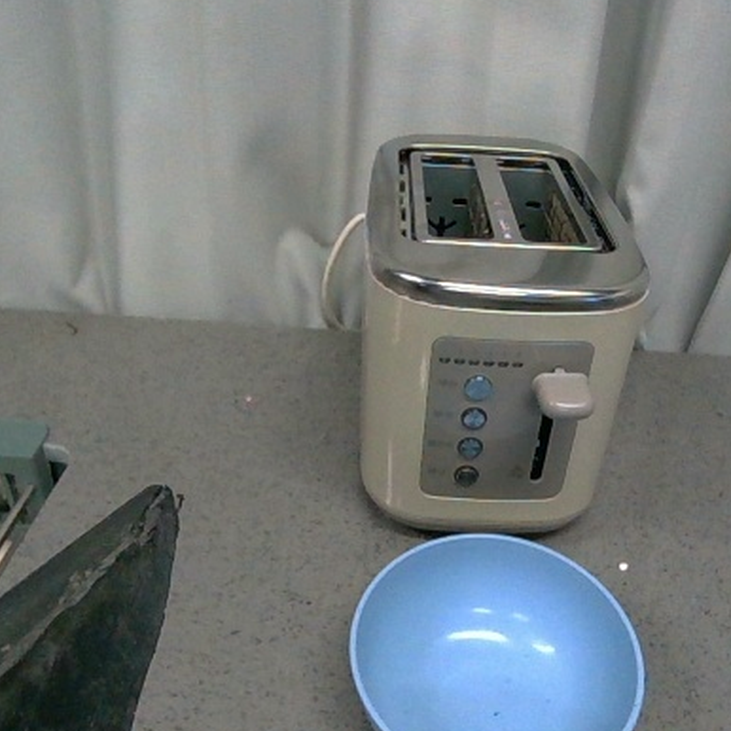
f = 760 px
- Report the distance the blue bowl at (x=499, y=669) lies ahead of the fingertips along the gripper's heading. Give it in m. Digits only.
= 0.189
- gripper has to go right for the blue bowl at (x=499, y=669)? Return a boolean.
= True
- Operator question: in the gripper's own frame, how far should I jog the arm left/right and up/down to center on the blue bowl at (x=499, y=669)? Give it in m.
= right by 0.038, down by 0.268
